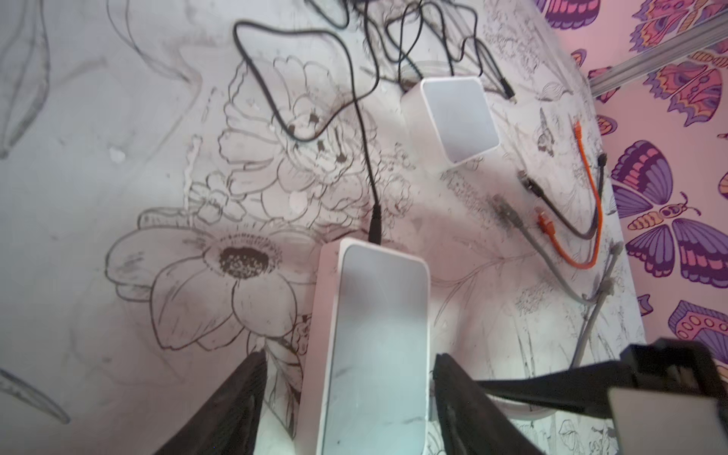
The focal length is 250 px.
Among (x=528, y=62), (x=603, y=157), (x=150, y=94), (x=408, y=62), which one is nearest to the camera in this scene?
(x=150, y=94)

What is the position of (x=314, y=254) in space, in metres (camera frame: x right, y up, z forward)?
(-0.020, -0.017, 0.147)

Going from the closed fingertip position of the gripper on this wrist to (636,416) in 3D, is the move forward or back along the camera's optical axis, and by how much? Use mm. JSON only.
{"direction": "back", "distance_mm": 22}

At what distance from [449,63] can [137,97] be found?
27.5 centimetres

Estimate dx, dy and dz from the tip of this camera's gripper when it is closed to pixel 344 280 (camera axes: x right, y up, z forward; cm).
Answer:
(-0.2, 2.4, 3.6)

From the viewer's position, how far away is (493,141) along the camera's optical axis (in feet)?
0.810

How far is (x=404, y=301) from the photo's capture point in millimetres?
149

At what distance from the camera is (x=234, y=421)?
0.072 metres

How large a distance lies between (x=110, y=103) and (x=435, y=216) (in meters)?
0.206

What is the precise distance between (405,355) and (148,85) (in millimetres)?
179

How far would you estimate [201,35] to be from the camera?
133 mm

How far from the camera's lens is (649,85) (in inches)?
23.95

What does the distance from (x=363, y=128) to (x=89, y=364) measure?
6.99 inches

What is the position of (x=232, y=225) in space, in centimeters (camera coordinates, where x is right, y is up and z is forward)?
(-5.7, -0.1, 12.5)

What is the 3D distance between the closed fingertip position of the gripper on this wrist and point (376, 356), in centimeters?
4.3

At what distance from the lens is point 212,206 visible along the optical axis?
0.122m

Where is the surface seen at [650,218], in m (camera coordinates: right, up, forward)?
(0.669, 0.008, 0.569)

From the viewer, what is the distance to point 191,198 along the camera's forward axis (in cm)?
11.7

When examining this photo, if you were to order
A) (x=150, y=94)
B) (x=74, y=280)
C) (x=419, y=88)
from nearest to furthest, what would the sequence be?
(x=74, y=280), (x=150, y=94), (x=419, y=88)

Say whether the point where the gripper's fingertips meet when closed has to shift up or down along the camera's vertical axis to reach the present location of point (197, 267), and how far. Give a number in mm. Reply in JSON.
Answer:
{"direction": "up", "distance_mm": 32}

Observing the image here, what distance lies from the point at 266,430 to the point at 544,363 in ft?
0.954

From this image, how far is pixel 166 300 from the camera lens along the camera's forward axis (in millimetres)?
106

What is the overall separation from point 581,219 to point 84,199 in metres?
0.585

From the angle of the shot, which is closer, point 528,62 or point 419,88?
point 419,88

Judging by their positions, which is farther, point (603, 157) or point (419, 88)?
point (603, 157)

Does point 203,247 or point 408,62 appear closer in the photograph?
point 203,247

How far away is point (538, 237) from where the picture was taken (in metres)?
0.317
